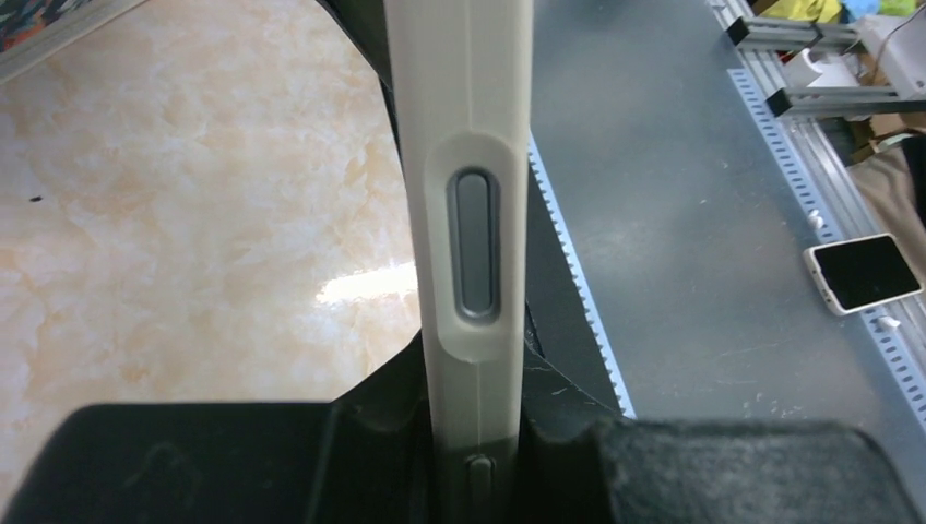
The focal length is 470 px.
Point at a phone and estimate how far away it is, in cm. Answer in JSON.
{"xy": [863, 275], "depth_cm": 53.7}
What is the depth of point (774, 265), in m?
0.52
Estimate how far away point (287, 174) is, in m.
0.38
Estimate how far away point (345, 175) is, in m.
0.40
